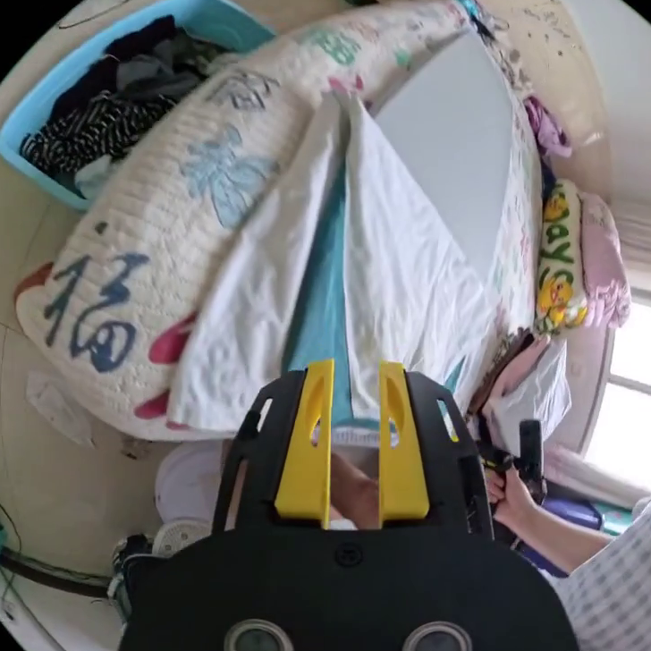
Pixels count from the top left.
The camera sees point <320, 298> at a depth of 24.0 cm.
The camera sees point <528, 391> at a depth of 57.8 cm.
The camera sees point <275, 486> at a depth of 6.2 cm.
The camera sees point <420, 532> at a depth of 4.2 cm.
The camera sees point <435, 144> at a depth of 33.8 cm.
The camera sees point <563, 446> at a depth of 102.4 cm.
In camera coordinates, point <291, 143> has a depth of 21.6 cm.
